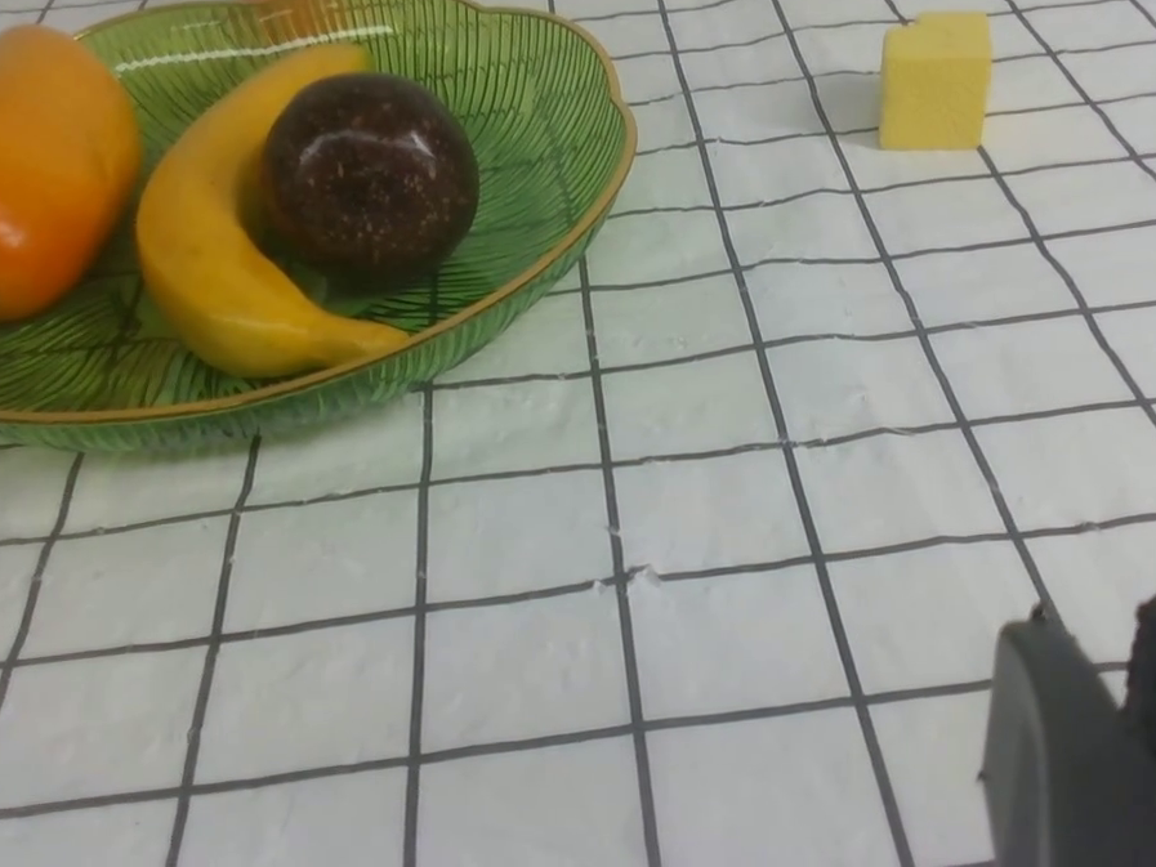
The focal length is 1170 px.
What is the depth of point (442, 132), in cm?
34.2
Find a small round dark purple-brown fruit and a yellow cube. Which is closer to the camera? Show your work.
Small round dark purple-brown fruit: pixel (367, 150), depth ≈ 33.1 cm
Yellow cube: pixel (934, 50), depth ≈ 38.9 cm
Comparison: 33.1 < 38.9
Closer to the camera: small round dark purple-brown fruit
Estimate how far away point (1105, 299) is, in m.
0.342
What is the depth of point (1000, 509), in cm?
28.6
